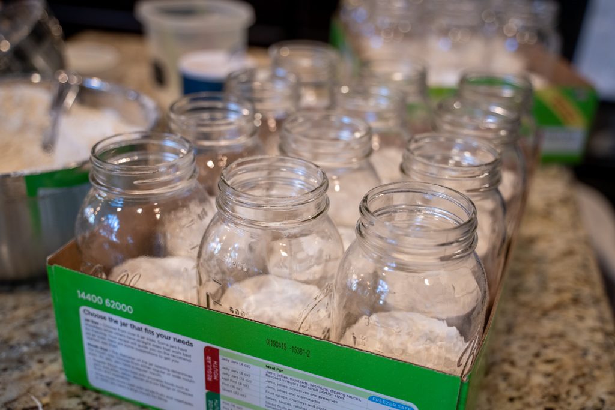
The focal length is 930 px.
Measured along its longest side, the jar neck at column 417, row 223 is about 7 cm.
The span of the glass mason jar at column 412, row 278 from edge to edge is 9 cm.
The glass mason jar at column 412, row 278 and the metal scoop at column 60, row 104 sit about 44 cm from each other.
